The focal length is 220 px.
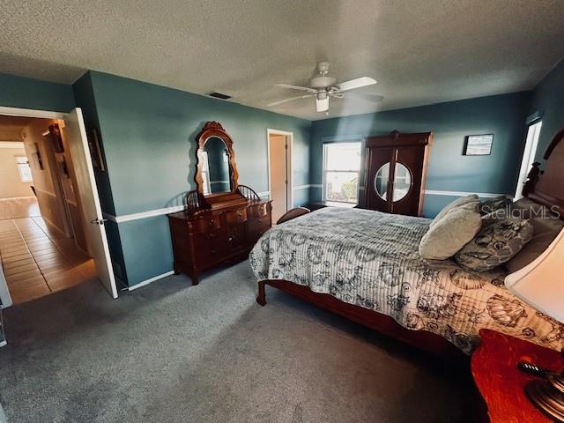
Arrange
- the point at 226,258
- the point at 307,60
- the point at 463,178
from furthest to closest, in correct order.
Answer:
1. the point at 463,178
2. the point at 226,258
3. the point at 307,60

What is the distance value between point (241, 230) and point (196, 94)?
1962 millimetres

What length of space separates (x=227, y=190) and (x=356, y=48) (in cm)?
242

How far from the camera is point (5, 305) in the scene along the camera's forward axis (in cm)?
239

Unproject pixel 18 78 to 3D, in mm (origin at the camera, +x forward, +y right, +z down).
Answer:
(2221, -2605, -1313)

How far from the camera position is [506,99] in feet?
10.6

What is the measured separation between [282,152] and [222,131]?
1860 millimetres

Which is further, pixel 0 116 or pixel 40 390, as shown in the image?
pixel 0 116

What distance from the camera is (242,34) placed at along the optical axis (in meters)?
1.64

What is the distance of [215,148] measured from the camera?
10.8 ft

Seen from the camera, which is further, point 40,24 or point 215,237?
point 215,237

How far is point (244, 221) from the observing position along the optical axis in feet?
11.0

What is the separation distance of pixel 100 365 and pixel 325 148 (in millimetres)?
4976

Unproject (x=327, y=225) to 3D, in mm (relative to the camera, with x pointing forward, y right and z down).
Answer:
(2459, 498, 150)

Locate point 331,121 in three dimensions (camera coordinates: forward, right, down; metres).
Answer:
(4.95, 1.10, -1.99)

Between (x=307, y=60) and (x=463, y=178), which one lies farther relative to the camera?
(x=463, y=178)

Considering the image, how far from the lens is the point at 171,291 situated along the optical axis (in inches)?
105

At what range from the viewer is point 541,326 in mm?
1160

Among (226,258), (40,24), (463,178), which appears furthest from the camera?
(463,178)

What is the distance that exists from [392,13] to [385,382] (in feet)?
7.90

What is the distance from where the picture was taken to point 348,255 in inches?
72.1

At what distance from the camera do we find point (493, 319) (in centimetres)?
126

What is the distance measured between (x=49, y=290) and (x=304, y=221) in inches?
125
